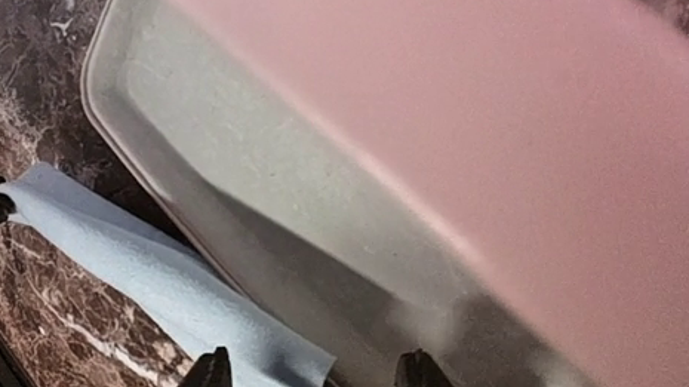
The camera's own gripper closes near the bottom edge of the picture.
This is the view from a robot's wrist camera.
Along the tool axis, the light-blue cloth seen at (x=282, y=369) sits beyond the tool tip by 0.009 m.
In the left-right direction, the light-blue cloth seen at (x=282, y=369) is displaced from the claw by 0.007 m left.
